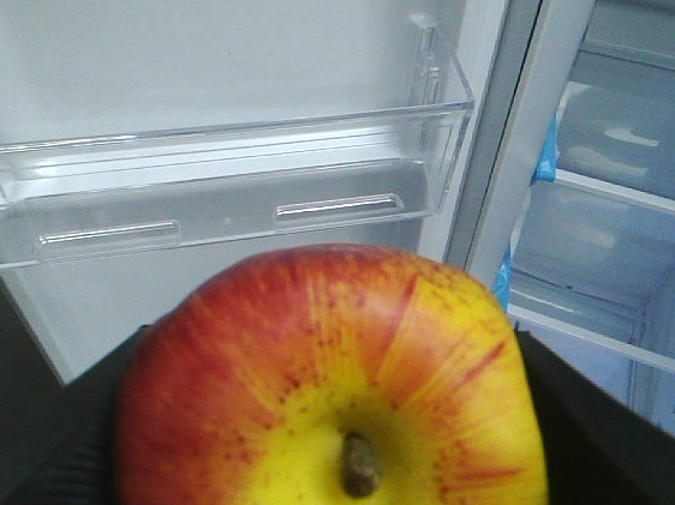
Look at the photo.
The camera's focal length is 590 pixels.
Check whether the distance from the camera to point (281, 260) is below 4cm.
no
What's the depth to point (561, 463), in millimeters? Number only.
90
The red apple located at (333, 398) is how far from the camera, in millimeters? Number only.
87
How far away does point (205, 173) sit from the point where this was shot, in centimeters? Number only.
39.2
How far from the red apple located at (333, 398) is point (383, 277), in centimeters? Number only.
1.9
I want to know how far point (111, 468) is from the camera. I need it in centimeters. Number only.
8.9
